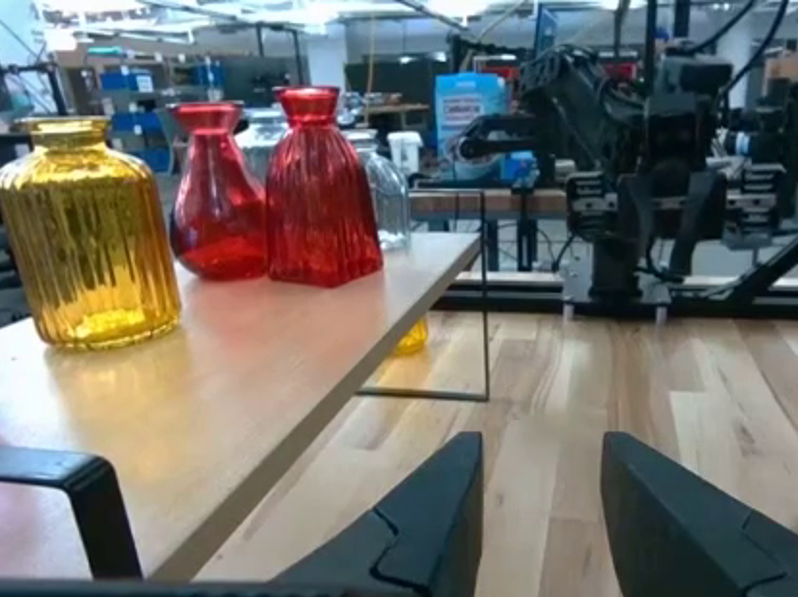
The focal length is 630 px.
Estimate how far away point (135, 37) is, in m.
4.035
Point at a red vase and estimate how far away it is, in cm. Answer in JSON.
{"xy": [324, 253], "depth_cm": 36.2}
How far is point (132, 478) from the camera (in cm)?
17.8
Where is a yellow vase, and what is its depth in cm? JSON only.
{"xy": [76, 191], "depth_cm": 24.8}
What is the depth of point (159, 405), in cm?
22.3
